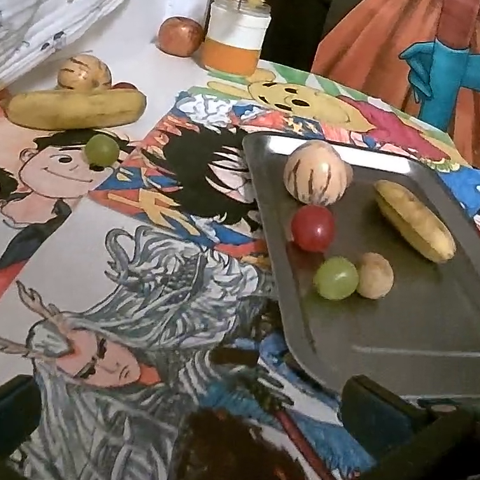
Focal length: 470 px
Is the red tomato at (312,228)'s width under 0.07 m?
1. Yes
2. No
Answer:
1
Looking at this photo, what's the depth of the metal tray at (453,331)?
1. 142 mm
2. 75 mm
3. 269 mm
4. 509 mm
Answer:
3
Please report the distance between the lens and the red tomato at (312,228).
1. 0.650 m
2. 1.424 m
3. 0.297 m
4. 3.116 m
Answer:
3
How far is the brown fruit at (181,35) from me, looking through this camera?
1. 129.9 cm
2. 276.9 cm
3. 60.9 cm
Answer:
3
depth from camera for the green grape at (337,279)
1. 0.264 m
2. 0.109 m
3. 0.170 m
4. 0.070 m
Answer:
1
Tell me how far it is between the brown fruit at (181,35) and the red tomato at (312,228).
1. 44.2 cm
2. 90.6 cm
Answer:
1
